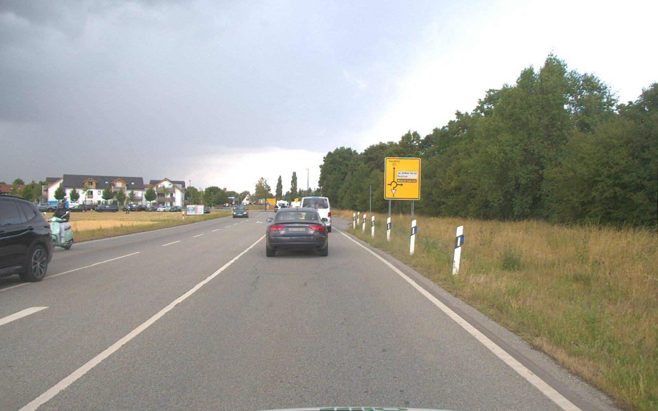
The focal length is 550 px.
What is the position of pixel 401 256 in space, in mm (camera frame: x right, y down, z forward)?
(1912, 1481, 15854)

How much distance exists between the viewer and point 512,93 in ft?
112

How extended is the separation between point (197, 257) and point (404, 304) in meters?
9.44

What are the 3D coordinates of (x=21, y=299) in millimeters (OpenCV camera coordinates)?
(-5128, 1522, 9081)

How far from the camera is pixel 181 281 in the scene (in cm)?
1107

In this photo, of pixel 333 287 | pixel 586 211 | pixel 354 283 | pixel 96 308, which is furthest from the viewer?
pixel 586 211

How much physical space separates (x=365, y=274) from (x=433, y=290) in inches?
92.4

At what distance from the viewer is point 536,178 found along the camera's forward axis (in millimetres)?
34109

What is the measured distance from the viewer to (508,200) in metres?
37.4

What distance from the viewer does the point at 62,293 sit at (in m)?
9.64

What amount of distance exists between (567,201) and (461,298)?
72.0 feet

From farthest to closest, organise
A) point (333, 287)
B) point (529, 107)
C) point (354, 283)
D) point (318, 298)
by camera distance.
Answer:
point (529, 107)
point (354, 283)
point (333, 287)
point (318, 298)

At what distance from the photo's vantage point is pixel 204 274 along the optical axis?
12.1 metres

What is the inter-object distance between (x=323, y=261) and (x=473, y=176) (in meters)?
28.4

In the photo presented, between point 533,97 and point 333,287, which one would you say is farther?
point 533,97

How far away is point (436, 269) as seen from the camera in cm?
1256

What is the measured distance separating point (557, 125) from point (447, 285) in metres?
25.2

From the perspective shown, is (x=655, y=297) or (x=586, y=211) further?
(x=586, y=211)

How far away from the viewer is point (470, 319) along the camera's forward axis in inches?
297

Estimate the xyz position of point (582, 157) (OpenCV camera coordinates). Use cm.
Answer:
(1186, -205, 2651)

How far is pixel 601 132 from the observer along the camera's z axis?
2755 centimetres

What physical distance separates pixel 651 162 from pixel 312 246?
15.4 metres
